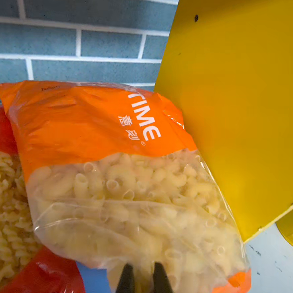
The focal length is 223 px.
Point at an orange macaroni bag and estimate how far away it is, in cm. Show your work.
Position in the image: (101, 129)
Edges: (33, 223), (211, 175)
Size in pixels = sqrt((211 - 33)^2 + (223 - 175)^2) = 184 px
Real size ≈ 13.5 cm
Distance = focal length * real size / size in pixels = 223 * 13.5 / 184 = 16.4 cm
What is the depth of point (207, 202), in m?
0.170
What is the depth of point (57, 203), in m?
0.131
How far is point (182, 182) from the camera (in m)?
0.171
